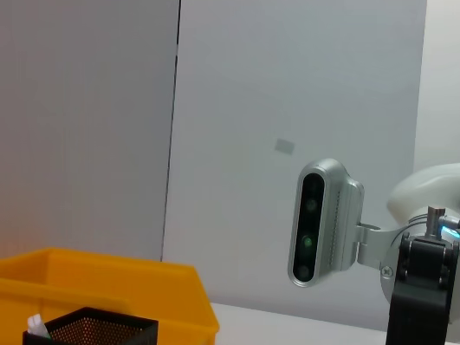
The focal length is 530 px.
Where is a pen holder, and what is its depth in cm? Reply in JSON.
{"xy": [91, 341], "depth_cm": 44.0}
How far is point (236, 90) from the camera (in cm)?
87.2
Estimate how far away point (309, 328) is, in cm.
77.0
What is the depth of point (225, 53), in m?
0.874
